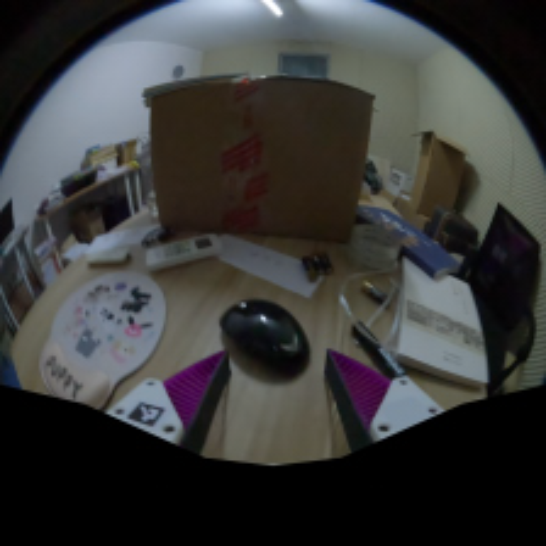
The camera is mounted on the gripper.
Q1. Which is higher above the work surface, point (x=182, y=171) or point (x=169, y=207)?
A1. Point (x=182, y=171).

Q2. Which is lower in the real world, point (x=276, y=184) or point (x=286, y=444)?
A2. Point (x=286, y=444).

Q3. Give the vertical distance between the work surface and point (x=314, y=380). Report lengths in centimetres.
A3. 0.0 centimeters.

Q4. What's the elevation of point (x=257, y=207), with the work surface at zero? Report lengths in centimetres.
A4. 6.1 centimeters.

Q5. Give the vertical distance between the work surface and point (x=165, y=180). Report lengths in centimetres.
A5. 11.9 centimeters.

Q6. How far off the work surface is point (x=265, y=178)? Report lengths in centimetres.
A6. 11.9 centimeters.

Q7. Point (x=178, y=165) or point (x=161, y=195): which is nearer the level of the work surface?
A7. Point (x=161, y=195).

